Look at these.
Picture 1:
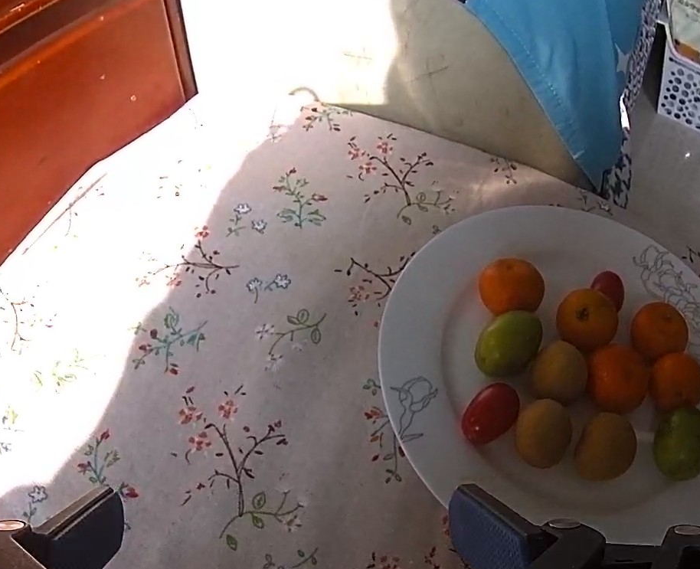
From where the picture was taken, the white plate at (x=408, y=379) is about 254 mm away.
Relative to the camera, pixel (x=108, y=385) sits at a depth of 268 mm.
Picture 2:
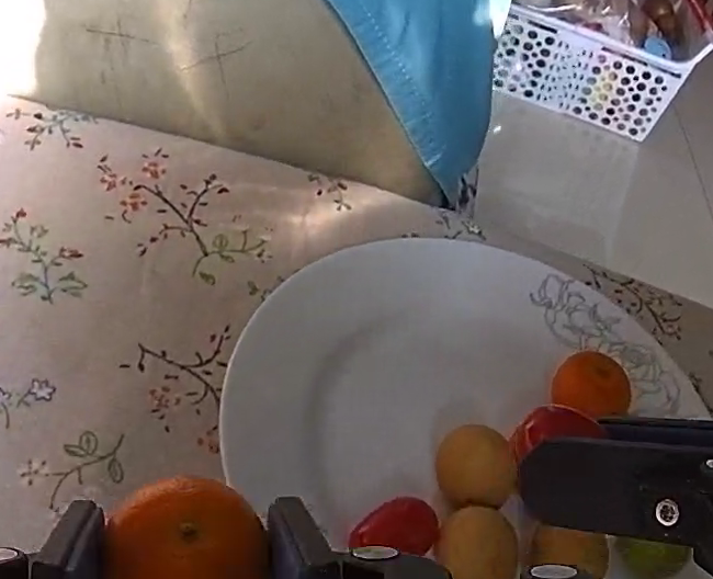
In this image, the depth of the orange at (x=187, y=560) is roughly 134 mm.
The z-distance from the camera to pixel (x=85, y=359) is 277 mm.
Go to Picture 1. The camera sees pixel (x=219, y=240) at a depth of 328 mm.
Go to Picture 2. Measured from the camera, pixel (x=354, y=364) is 301 mm away.
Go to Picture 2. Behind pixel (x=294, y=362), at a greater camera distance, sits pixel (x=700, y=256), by 814 mm.
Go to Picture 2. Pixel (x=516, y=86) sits 1267 mm from the camera.
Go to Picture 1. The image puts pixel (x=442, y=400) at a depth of 250 mm.
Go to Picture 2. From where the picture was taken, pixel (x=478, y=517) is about 243 mm away.
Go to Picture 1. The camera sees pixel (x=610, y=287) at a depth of 279 mm.
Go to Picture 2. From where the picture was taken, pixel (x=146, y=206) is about 338 mm away.
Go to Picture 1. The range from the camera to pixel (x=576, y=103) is 314 mm.
